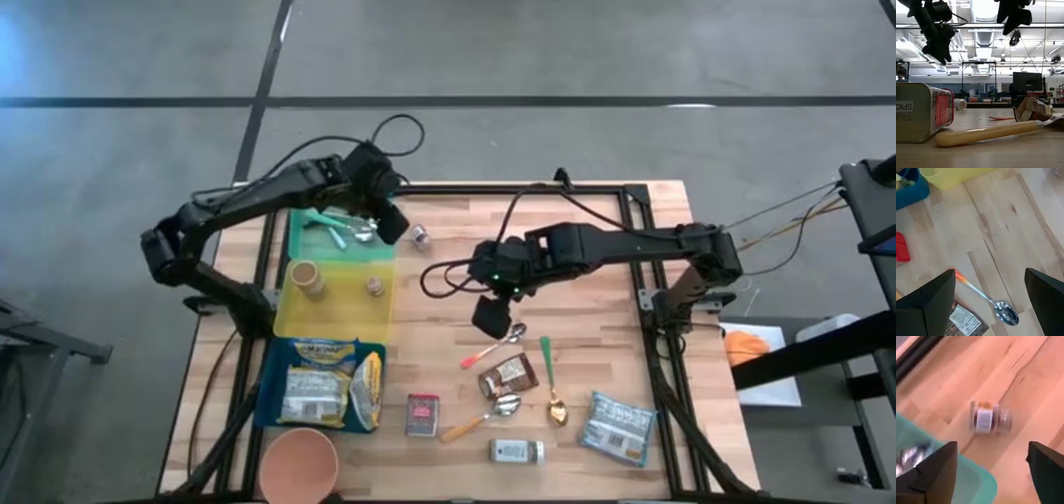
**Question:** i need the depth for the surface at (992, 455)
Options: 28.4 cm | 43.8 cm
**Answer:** 28.4 cm

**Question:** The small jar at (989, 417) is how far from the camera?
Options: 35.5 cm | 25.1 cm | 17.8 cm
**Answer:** 25.1 cm

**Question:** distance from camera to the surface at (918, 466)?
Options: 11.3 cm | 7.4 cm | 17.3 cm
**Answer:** 7.4 cm

